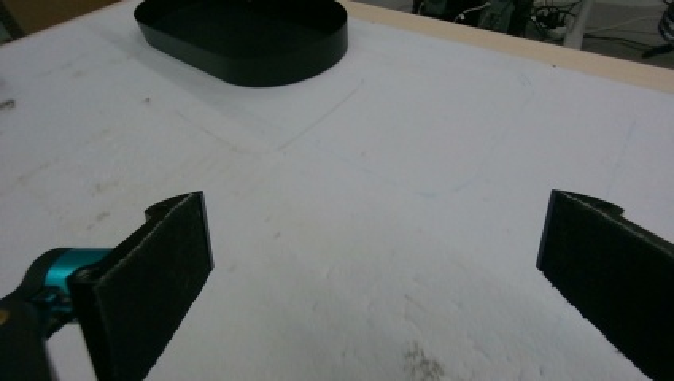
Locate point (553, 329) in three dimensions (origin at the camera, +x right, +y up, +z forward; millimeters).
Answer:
(103, -66, 162)

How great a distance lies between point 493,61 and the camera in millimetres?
324

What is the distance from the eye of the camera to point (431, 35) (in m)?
0.37

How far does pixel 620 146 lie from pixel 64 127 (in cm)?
45.3

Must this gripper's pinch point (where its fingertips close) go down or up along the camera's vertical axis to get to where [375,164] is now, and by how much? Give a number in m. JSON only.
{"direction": "up", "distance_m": 0.025}

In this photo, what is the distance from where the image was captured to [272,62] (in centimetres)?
31.0

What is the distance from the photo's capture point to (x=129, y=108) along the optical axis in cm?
32.5

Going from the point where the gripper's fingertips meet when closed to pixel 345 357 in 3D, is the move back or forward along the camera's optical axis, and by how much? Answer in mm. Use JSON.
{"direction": "forward", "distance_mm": 50}

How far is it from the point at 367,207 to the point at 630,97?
0.23 meters

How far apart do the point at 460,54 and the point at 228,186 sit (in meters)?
0.25

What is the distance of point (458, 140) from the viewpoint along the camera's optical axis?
25.4 cm

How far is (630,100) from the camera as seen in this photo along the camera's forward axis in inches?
10.55

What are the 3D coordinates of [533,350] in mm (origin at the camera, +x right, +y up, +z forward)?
(90, -73, 157)

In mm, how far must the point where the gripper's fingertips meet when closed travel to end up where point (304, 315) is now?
91

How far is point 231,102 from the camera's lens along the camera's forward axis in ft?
1.04

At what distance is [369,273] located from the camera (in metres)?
0.19

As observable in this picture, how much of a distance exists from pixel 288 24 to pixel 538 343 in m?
0.40

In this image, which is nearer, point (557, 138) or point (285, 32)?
point (557, 138)

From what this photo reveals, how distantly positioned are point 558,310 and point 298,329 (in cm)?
12.9

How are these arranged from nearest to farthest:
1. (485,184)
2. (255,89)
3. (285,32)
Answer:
1. (485,184)
2. (255,89)
3. (285,32)

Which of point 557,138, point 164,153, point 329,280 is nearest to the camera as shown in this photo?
point 329,280

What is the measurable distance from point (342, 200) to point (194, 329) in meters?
0.11

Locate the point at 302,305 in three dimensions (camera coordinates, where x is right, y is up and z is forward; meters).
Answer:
(-0.018, -0.061, 0.181)

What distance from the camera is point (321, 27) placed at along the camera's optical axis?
0.39 m

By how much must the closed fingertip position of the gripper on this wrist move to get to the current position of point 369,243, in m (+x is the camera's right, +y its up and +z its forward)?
(0.010, -0.025, 0.090)

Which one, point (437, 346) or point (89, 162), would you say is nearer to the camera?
point (437, 346)

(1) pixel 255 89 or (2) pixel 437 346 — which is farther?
(1) pixel 255 89
